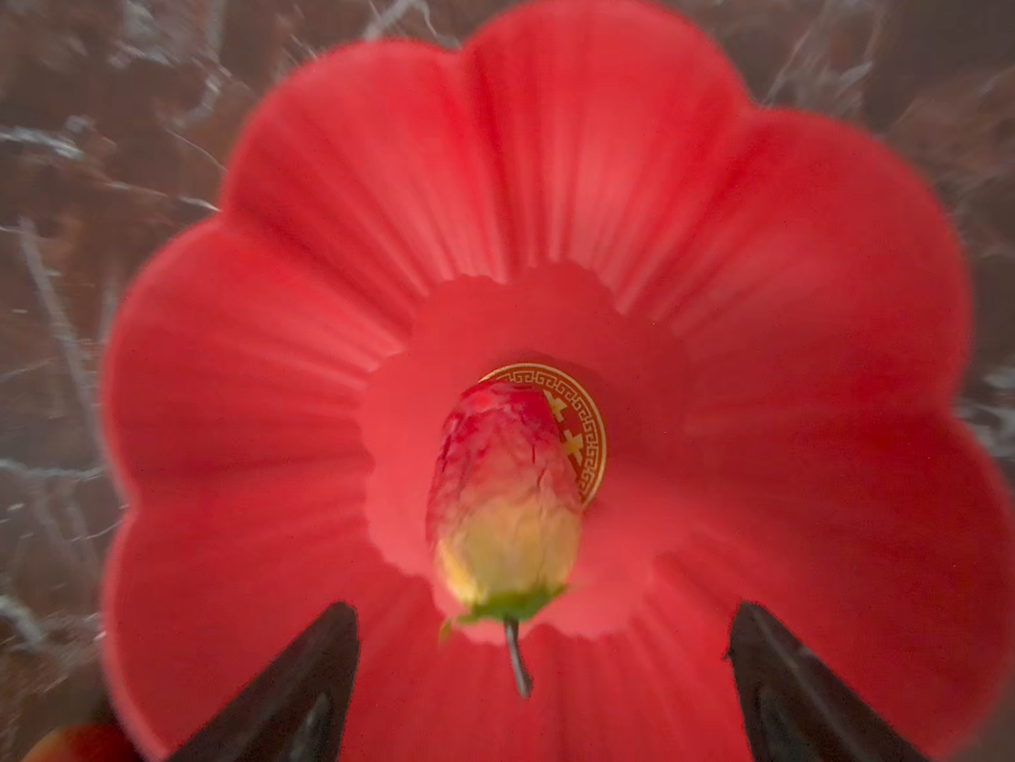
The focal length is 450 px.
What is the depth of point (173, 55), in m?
0.211
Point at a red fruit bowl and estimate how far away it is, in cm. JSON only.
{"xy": [549, 196], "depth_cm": 16.1}
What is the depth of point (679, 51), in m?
0.126
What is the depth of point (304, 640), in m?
0.080
